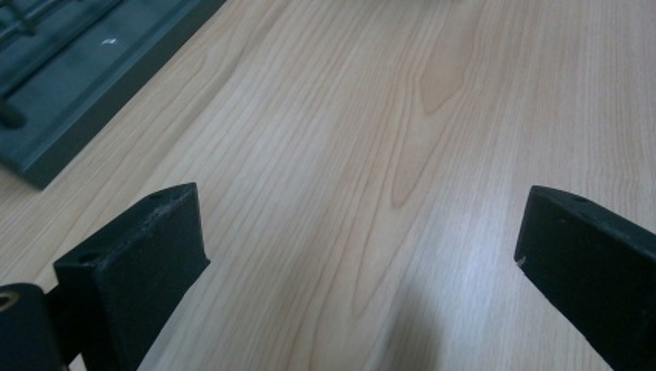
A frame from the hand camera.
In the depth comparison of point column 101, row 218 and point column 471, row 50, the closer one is point column 101, row 218.
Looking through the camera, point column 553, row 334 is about 5 inches away.
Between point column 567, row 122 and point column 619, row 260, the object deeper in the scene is point column 567, row 122.
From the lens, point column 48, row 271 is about 5 inches away.
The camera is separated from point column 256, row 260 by 5 inches.
